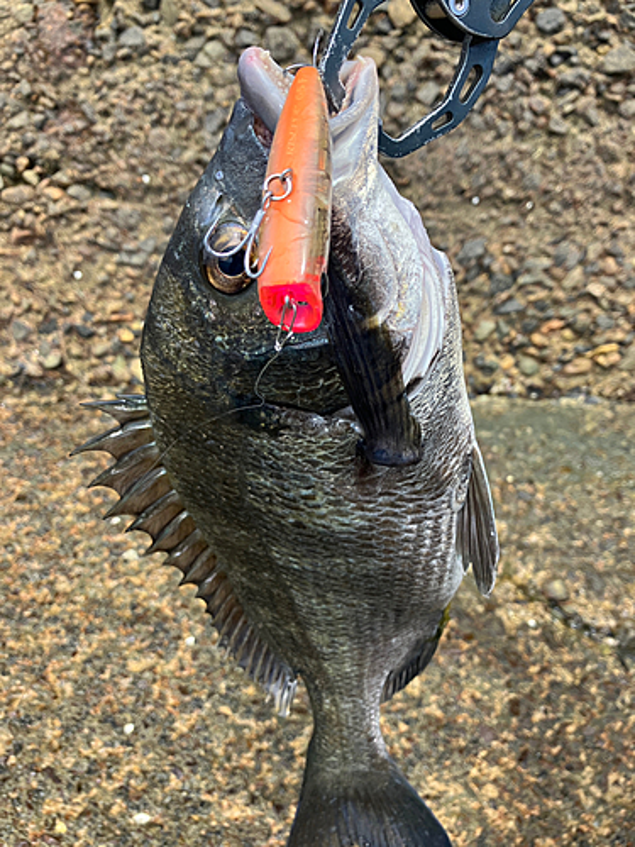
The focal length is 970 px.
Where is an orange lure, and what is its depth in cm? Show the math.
Pixel: (298, 207)
Edges: (288, 326), (309, 68)
Apparent span = sqrt((309 - 288)**2 + (326 - 68)**2) = 259 px
Physical span ~ 8.8 cm
Depth = focal length * physical span / apparent span = 970 * 8.8 / 259 = 33.0 cm
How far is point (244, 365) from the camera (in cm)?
42.6
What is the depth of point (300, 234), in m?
0.326
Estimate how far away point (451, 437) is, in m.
0.491
